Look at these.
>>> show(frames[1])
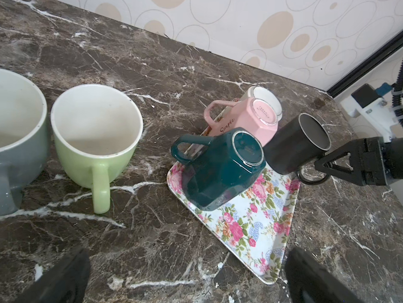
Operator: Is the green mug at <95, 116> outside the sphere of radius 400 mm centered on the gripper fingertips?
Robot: no
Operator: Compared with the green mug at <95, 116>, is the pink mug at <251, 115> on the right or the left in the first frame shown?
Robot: right
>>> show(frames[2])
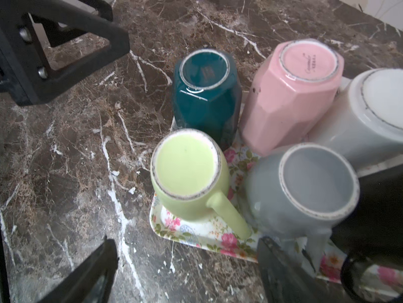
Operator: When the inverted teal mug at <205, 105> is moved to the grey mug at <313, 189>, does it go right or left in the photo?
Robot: right
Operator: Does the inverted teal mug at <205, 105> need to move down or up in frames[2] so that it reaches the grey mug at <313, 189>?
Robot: down
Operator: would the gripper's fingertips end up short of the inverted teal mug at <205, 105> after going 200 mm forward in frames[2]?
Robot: no
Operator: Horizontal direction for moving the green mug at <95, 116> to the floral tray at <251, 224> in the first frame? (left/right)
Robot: right
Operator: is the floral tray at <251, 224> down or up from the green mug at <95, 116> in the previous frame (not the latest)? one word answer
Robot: down
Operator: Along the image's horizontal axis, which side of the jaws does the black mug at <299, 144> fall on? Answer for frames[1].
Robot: right
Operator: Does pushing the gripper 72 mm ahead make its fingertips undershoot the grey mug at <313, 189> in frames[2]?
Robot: no
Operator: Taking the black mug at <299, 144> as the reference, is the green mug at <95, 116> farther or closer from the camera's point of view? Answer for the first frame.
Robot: closer
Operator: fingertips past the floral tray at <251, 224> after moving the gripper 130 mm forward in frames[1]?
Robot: no
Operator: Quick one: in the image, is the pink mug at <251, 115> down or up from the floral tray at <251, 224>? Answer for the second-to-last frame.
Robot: up
